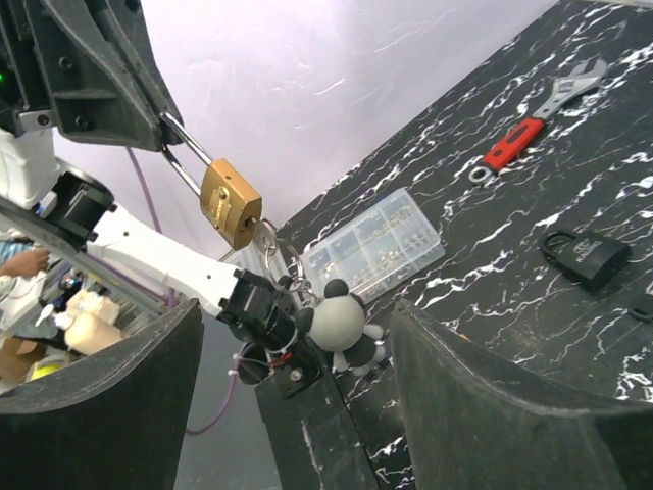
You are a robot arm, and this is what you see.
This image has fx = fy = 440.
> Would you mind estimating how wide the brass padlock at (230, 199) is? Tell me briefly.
0.030 metres
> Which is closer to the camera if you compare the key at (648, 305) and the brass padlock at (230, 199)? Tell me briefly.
I'd say the brass padlock.
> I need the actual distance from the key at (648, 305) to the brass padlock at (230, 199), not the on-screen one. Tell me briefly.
0.454 metres or so.
